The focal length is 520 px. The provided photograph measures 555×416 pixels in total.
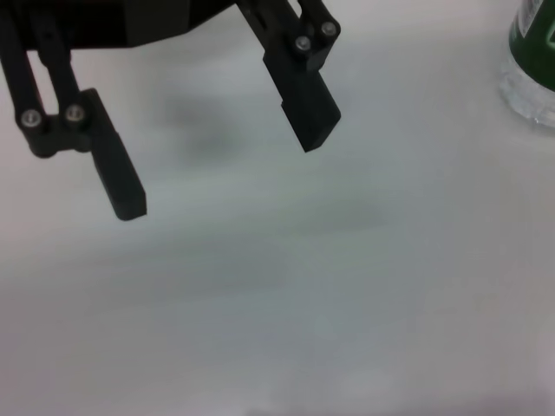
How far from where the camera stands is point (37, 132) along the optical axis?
0.134 metres

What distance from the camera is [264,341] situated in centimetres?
21.3

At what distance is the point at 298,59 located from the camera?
15.4 cm

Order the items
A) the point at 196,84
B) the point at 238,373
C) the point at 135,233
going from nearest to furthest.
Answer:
the point at 238,373 < the point at 135,233 < the point at 196,84

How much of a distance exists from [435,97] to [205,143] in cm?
11.5

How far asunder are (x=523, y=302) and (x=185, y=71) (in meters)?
0.193

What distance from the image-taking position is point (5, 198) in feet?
0.809

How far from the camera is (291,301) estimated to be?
21.9 centimetres

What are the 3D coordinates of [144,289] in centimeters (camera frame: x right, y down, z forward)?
(-5.9, 3.4, 22.5)

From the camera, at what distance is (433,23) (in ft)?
0.912

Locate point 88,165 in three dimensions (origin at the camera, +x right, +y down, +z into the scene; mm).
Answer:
(-93, -21, 252)

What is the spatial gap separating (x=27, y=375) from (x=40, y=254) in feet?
0.170

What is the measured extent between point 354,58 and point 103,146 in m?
0.169

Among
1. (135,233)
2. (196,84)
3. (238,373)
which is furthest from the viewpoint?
(196,84)

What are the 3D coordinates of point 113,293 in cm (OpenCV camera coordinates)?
(-7.2, 3.6, 22.5)

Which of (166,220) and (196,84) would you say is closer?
(166,220)

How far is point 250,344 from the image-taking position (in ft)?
0.699

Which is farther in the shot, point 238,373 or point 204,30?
point 204,30

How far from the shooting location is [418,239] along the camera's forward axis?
0.748 feet

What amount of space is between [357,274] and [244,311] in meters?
0.050

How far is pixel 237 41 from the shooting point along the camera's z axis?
28.0 cm

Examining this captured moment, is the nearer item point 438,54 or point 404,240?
point 404,240

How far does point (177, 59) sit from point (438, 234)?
0.159 metres
